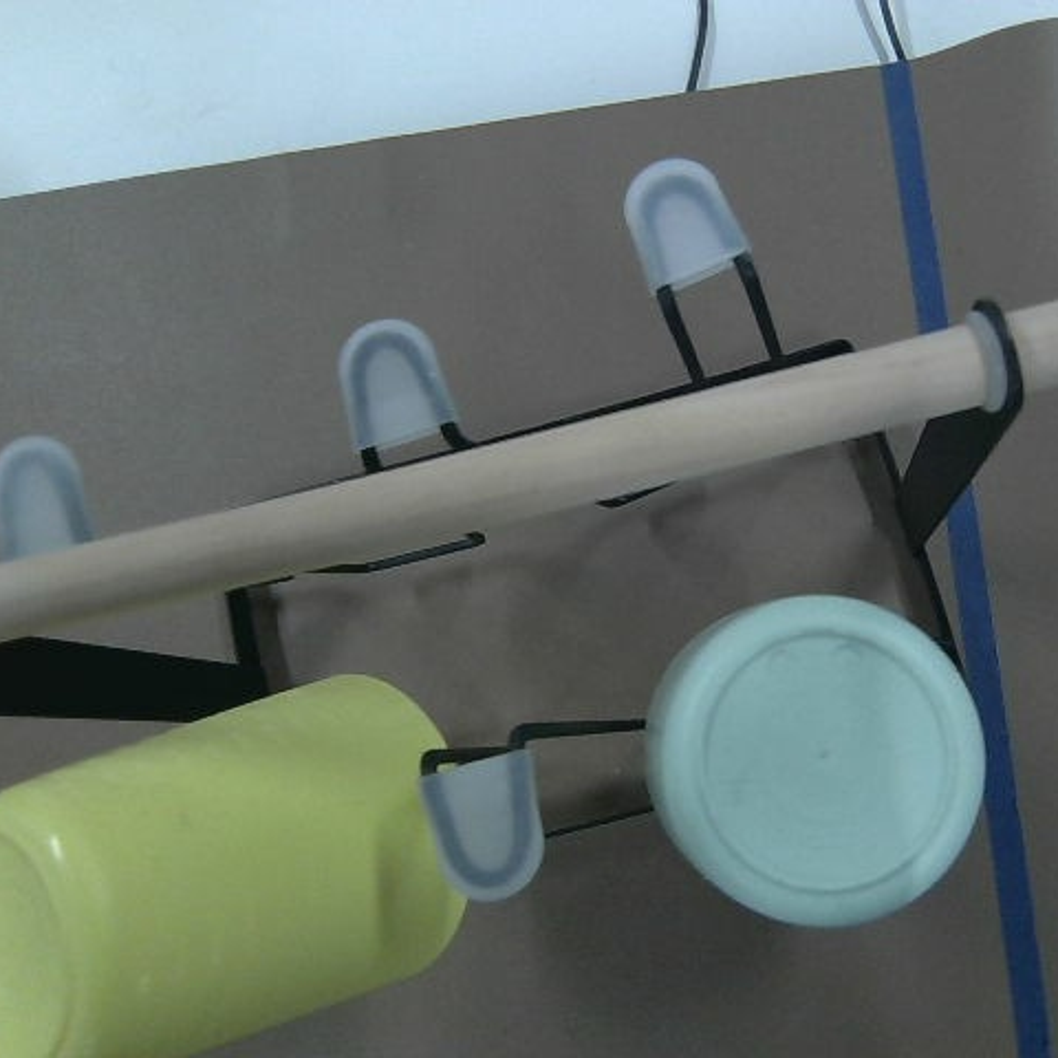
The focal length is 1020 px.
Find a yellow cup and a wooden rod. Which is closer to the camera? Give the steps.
Yellow cup: pixel (223, 884), depth ≈ 19.2 cm
Wooden rod: pixel (532, 472), depth ≈ 17.0 cm
Compare the depths: 17.0 < 19.2
Closer to the camera: wooden rod
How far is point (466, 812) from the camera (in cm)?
18.4
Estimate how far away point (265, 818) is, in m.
0.204
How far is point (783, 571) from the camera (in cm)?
34.1
